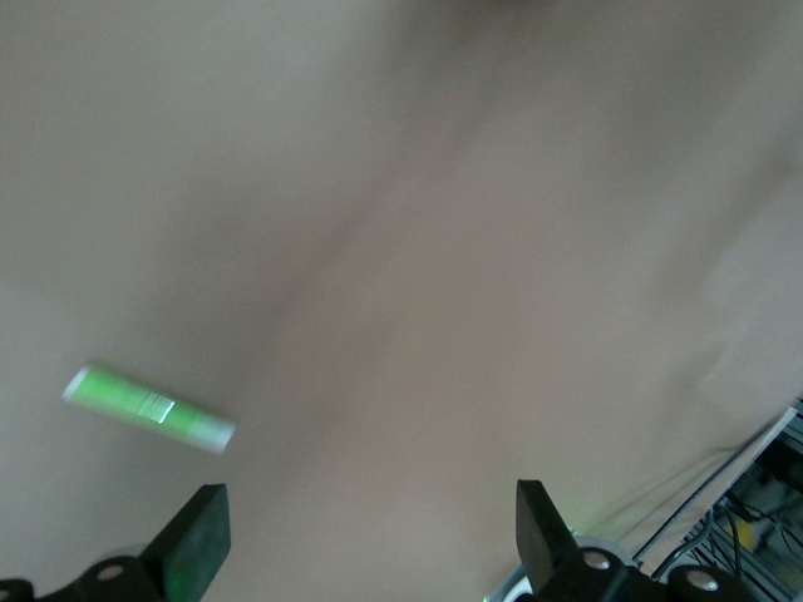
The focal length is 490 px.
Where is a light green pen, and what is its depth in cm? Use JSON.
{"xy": [98, 389], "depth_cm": 38.9}
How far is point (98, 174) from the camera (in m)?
0.344
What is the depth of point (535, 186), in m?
0.454
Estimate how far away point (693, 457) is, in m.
0.671
